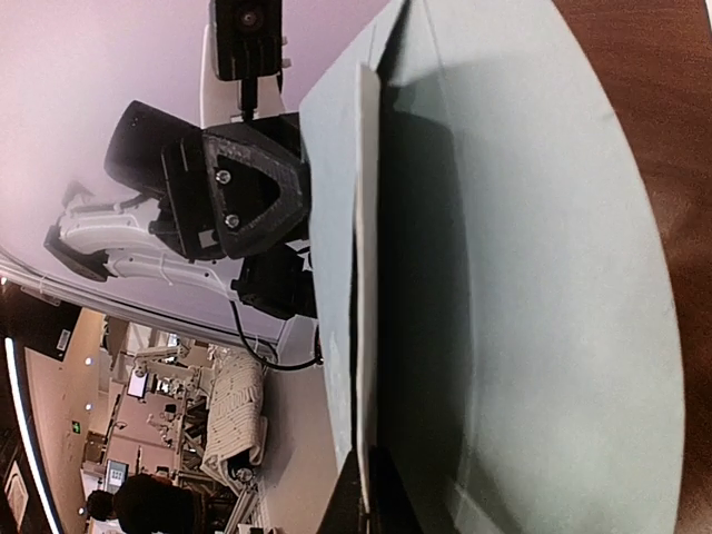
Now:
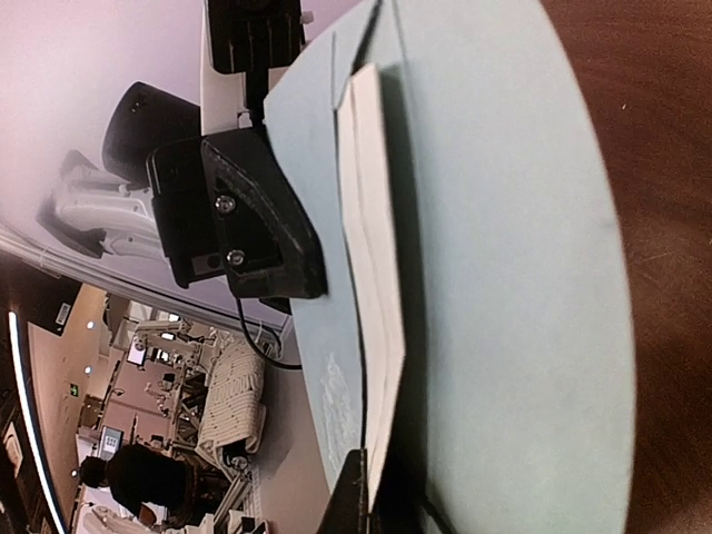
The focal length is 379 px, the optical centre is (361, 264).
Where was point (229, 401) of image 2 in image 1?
[231, 414]
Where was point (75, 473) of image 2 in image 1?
[82, 510]
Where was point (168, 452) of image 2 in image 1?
[174, 481]
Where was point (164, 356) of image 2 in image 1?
[164, 387]
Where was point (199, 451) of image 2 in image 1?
[204, 468]
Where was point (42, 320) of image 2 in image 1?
[43, 346]
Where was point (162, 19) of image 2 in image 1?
[148, 50]
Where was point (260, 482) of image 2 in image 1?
[266, 492]
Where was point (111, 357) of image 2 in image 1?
[111, 392]
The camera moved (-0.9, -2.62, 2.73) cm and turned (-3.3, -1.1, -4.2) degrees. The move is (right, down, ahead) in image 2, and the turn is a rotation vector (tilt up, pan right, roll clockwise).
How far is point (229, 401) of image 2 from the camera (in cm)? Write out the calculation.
Match in image 1: (231, 414)
Lens distortion: too large to triangulate
Depth by eye ≈ 67.0 cm
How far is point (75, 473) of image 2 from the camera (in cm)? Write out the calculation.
Match in image 1: (82, 510)
Lens distortion: too large to triangulate
Depth by eye ≈ 292.1 cm
